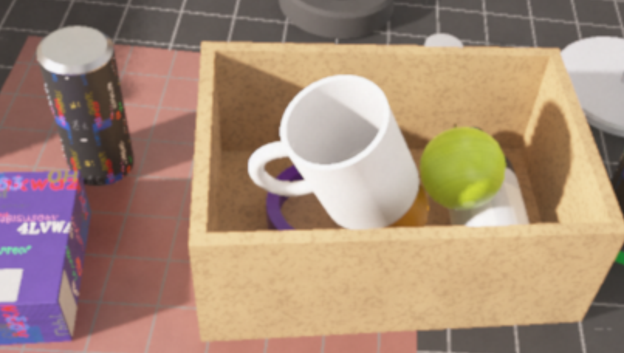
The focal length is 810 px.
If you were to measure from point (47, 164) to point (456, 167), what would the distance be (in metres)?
0.36

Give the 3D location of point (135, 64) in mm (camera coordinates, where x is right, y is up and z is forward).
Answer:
(-169, 109, 817)

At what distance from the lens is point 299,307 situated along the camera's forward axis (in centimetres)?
59.3

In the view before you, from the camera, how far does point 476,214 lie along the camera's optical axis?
0.63m

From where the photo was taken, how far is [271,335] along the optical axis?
620 mm

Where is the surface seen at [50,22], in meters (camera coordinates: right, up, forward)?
(-0.258, 0.154, 0.852)

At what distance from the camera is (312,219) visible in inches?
27.36

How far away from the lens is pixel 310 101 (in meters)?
0.57

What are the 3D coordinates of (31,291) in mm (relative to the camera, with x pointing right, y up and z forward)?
(-188, -78, 584)

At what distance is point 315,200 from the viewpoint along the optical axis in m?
0.71

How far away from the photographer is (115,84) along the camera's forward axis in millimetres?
648

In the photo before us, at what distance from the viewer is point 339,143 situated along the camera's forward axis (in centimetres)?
61.5

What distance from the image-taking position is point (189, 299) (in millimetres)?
644
